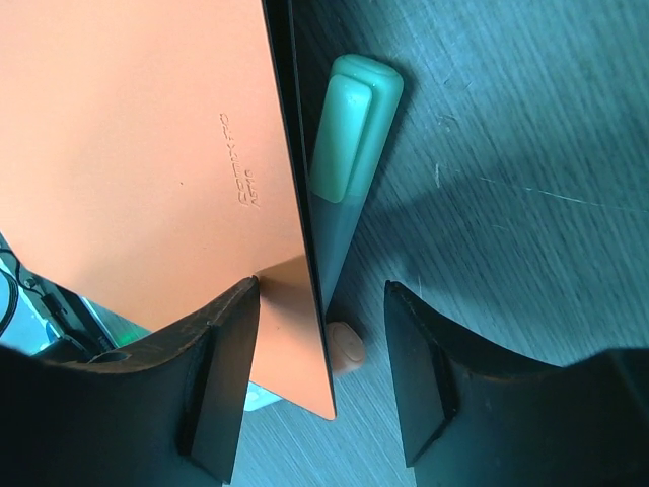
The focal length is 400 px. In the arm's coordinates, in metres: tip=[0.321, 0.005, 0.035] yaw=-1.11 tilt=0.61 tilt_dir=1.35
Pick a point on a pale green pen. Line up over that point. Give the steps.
Pale green pen: pixel (350, 132)
Going straight down, the gripper lands at: (318, 291)
Error right in the picture ~ 0.008 m
Error up in the picture ~ 0.059 m
Picture right, in the arm's axes = (cos(yaw), sin(yaw)) = (cos(-1.11), sin(-1.11)) = (0.445, -0.896)
Picture up, in the arm's axes = (-sin(yaw), cos(yaw)) = (0.896, 0.445)
Move = error right * picture right + error up * picture up = 0.008 * (0.445, -0.896) + 0.059 * (0.896, 0.445) = (0.056, 0.019) m
Goal = tip + move = (0.321, 0.005) + (0.056, 0.019) = (0.377, 0.024) m
Length of the move = sqrt(0.056**2 + 0.019**2) = 0.059 m
Lined up already (within 0.02 m)? 0.059 >= 0.02, so no
